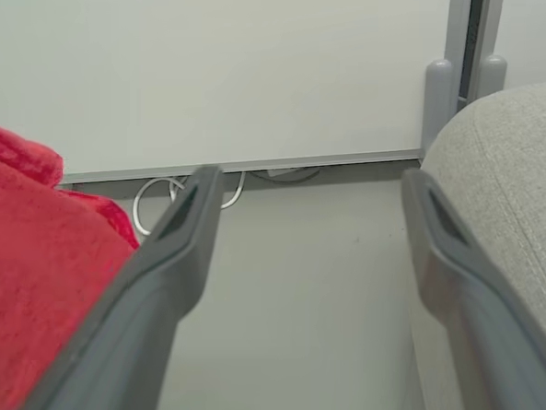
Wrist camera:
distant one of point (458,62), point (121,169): point (121,169)
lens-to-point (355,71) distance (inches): 25.7
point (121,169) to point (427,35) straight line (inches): 21.6
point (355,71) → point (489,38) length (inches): 7.9
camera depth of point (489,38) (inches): 23.9
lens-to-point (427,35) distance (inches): 24.0
